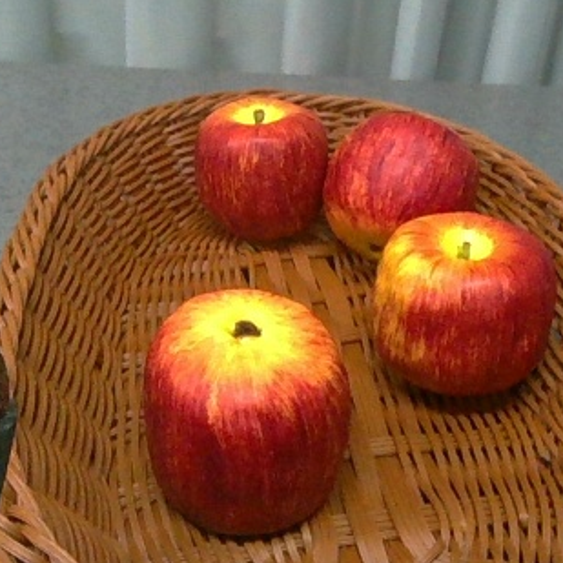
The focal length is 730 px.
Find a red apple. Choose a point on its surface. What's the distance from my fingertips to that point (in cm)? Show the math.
Where the fingertips would meet: pixel (298, 357), depth ~ 10.2 cm
Red apple: pixel (245, 388), depth ~ 21.1 cm
Ahead = object depth - fingertip depth = 21.1 - 10.2 = 10.9 cm
Right of the fingertips ~ -0.6 cm
Down from the fingertips ~ 3.2 cm
Total distance = sqrt(ahead**2 + right**2 + down**2) = sqrt(10.9**2 + (-0.6)**2 + 3.2**2) = 11.4 cm
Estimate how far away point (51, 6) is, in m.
0.674
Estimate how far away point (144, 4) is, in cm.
63.0
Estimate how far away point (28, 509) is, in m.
0.175
